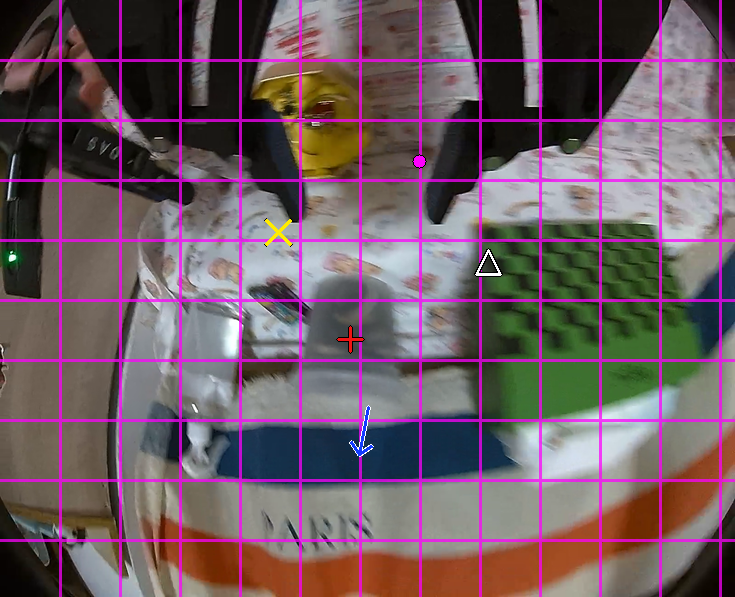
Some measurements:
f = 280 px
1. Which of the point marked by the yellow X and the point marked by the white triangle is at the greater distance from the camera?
point marked by the yellow X
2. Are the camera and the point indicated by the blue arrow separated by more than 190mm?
Yes
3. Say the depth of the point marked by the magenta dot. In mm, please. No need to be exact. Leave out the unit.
262
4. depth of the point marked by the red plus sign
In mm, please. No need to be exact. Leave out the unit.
220
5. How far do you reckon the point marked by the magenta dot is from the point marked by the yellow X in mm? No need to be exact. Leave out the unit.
157
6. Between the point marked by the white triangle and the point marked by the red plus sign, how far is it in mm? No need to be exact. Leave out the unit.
118
